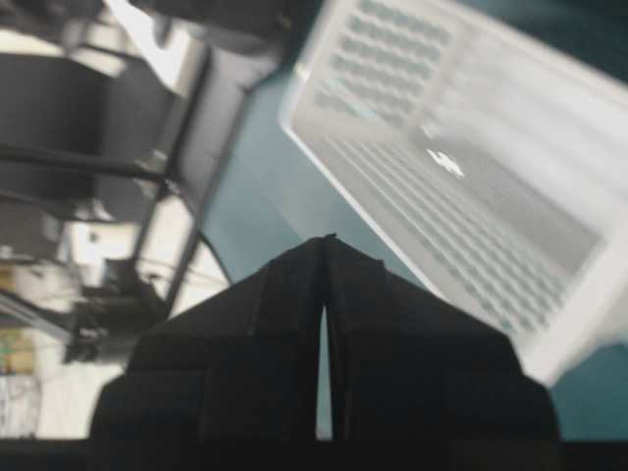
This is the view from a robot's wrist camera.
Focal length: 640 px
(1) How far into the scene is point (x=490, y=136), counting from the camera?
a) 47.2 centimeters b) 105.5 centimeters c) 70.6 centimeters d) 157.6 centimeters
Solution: a
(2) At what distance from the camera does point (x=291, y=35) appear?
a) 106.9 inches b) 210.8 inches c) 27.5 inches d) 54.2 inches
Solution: c
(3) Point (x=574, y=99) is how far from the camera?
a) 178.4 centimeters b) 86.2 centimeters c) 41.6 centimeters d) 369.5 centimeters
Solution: c
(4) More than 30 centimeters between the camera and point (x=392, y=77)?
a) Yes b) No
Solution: a
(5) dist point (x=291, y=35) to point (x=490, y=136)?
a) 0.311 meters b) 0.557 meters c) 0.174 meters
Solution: a
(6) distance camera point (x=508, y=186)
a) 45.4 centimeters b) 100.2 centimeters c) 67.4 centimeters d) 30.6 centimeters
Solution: a
